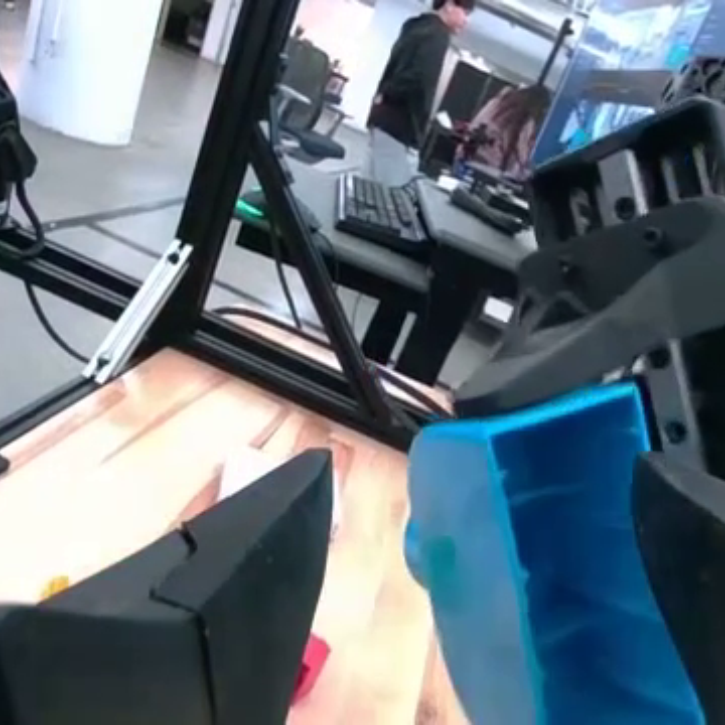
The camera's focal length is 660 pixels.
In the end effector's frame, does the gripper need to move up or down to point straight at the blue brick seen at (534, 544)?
down
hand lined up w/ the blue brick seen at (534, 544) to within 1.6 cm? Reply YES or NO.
NO
